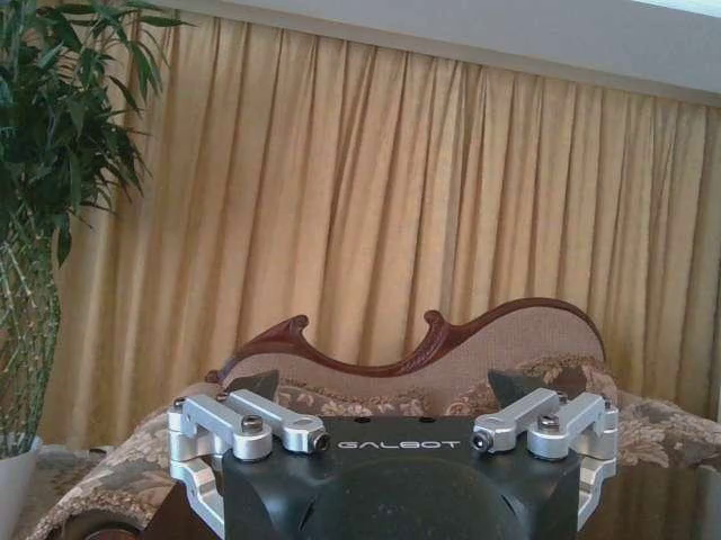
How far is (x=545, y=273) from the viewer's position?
2554 millimetres

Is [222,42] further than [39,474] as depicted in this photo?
Yes

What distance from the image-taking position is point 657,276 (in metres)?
2.648

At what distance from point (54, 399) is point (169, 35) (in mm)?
1937

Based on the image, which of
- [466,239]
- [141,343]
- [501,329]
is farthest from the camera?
[466,239]

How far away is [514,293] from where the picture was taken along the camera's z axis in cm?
250.5

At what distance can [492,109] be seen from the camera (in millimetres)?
2510

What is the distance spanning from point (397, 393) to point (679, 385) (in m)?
2.005

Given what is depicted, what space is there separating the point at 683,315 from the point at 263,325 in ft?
8.082

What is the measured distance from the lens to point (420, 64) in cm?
245.1

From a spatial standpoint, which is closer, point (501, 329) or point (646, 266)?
point (501, 329)

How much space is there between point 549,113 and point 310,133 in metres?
1.393

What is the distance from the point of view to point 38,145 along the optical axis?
150.1cm

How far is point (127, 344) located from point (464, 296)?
1780 mm

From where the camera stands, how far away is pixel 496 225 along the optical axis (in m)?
2.507

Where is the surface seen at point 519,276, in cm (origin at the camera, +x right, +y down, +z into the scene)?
(90.5, 0.4, 254.2)

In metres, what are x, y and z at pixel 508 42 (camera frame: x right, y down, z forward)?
(0.709, -1.129, 2.132)

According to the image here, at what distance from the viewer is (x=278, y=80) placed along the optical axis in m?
2.354

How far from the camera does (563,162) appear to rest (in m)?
2.571

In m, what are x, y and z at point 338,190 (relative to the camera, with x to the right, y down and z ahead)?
(-0.126, -0.455, 2.385)

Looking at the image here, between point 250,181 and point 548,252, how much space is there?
1712 mm

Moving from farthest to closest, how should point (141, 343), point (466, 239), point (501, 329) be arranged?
point (466, 239) → point (141, 343) → point (501, 329)

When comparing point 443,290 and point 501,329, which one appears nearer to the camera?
point 501,329
